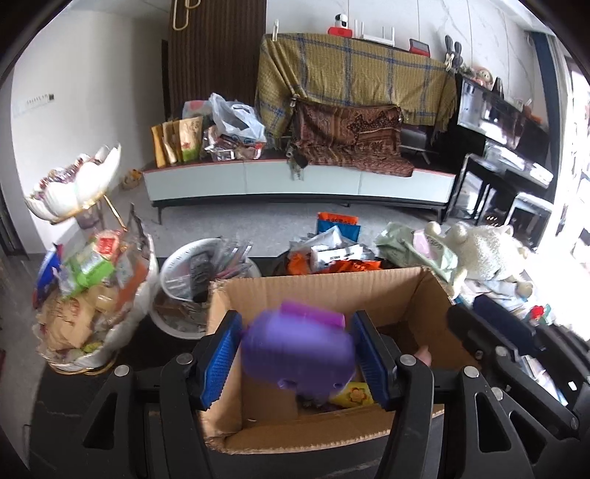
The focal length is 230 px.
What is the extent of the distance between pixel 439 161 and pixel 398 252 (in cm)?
139.0

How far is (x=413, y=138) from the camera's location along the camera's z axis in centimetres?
123.3

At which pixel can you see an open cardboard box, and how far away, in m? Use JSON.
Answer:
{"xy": [321, 291], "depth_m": 0.220}

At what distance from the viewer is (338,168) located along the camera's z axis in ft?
3.771

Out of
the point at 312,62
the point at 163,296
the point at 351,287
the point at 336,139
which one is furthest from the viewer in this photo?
the point at 336,139

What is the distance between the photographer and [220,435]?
11.2 cm

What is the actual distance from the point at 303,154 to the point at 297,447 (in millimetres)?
1246

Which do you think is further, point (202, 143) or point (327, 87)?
point (202, 143)

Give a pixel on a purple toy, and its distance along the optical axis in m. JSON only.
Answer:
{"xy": [299, 350], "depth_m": 0.089}

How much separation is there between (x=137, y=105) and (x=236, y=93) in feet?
6.774

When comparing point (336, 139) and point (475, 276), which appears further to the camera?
point (336, 139)

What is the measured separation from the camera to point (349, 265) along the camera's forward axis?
0.922 feet

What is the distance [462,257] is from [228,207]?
4.522 ft

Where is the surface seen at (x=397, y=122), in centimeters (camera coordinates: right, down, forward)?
(64.0, -84.0, 113.8)

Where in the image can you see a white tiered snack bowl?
[92, 291]

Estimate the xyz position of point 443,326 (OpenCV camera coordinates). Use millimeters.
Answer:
(154, 73, 194)

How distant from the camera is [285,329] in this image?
97mm

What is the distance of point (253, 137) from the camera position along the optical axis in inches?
44.53

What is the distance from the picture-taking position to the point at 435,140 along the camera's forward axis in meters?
1.192

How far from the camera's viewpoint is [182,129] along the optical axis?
1.040 meters
